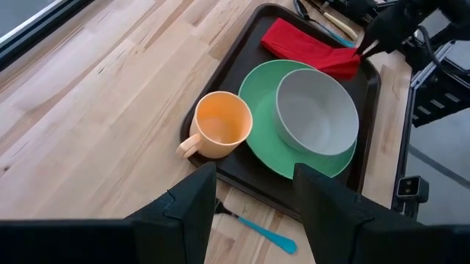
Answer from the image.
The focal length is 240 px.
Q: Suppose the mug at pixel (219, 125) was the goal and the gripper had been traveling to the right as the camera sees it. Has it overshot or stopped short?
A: Overshot
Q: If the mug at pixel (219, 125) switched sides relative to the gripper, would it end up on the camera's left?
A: No
